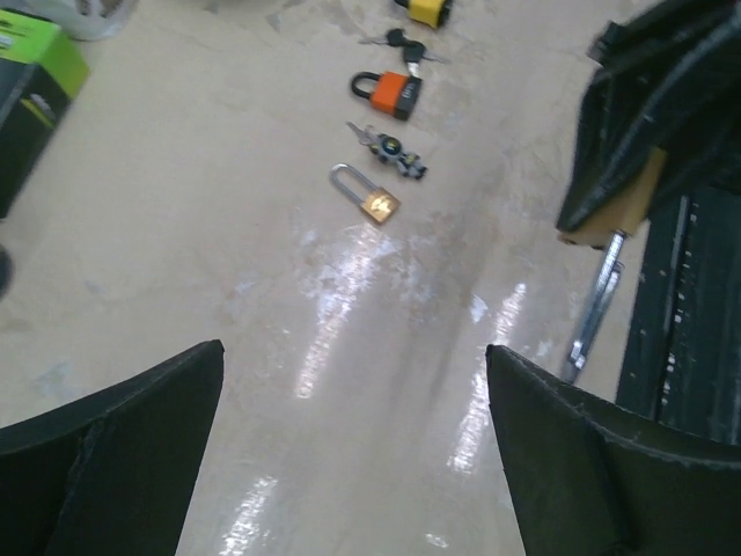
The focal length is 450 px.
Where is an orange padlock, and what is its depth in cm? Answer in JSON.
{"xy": [395, 95], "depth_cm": 45.3}
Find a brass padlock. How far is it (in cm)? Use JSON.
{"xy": [379, 205], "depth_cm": 42.7}
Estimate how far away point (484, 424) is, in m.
0.382
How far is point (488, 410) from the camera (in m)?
0.385
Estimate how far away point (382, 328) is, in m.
0.400
